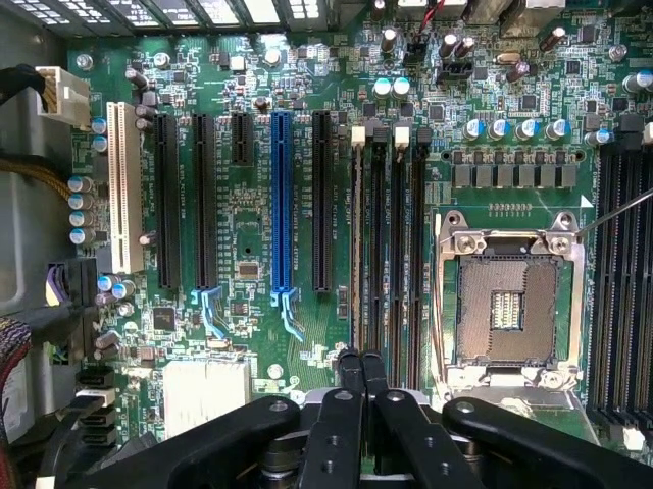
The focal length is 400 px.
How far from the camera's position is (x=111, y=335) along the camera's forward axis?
0.218 metres

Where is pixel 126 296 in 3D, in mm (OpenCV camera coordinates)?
(-107, 26, 213)

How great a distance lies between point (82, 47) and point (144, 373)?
17.9 centimetres

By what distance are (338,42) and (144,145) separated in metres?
0.114

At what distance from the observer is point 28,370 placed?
0.201m

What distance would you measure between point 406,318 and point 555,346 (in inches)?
3.10

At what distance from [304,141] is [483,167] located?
91 mm

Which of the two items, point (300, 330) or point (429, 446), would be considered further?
point (300, 330)

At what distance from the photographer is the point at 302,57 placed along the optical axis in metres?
0.204

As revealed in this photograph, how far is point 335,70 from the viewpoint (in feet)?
0.670

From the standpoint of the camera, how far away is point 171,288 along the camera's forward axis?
0.209m

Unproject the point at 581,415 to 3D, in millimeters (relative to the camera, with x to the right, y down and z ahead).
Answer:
(125, 82, 195)

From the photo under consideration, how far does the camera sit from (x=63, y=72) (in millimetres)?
191

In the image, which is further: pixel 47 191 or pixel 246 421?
pixel 47 191

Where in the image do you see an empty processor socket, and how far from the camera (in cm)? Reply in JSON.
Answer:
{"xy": [507, 307], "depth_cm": 20.7}

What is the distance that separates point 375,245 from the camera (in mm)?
207

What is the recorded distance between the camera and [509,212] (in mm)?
204
